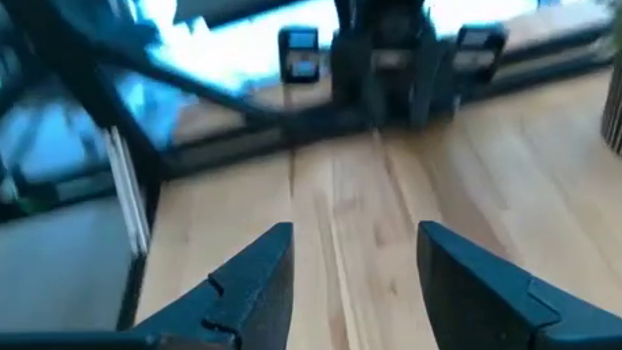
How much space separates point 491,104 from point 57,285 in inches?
23.49

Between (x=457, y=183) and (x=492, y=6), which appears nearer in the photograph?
(x=457, y=183)

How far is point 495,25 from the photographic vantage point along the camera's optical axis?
33.7 cm

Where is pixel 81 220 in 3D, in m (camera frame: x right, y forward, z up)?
(-0.324, 0.620, -0.065)

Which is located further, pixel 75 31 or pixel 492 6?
pixel 492 6

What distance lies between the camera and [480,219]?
452 millimetres

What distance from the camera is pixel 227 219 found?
54.7 centimetres

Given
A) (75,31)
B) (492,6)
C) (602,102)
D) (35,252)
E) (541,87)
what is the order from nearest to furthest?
(75,31), (602,102), (541,87), (35,252), (492,6)

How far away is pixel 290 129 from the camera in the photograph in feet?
1.895

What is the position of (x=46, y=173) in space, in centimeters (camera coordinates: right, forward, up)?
(-41.3, 68.5, 0.2)

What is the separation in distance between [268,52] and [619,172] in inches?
23.05

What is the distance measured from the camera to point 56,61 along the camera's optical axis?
1.558 ft

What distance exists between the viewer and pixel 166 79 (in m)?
0.514

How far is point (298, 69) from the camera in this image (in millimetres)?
372

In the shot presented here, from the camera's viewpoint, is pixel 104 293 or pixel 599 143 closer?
pixel 599 143

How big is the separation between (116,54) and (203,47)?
0.417 metres

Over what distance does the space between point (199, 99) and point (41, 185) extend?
0.325 m

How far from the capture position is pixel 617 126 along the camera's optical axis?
1.448 ft

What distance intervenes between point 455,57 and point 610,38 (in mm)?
158

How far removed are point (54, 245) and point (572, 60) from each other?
2.419 ft

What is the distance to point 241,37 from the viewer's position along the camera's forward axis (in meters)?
0.876

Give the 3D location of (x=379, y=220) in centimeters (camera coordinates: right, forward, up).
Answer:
(7.6, 48.5, -5.1)

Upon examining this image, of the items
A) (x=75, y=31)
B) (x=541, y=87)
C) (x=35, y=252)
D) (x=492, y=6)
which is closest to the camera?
(x=75, y=31)
